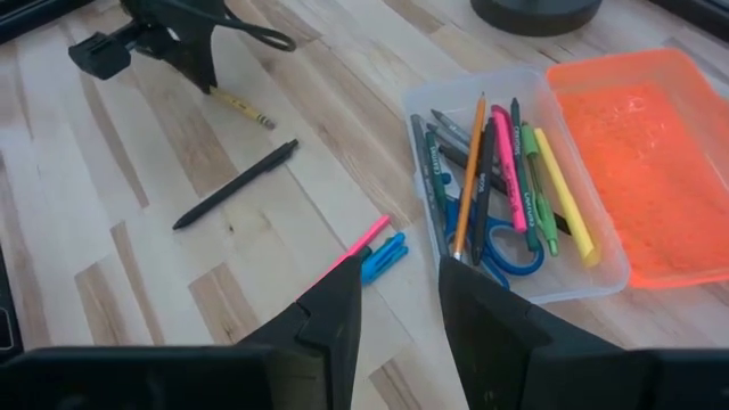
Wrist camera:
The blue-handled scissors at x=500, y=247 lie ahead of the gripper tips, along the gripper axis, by 18.0cm.
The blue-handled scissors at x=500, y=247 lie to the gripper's right.
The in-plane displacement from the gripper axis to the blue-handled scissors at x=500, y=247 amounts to 10.1cm to the right and 8.4cm down.
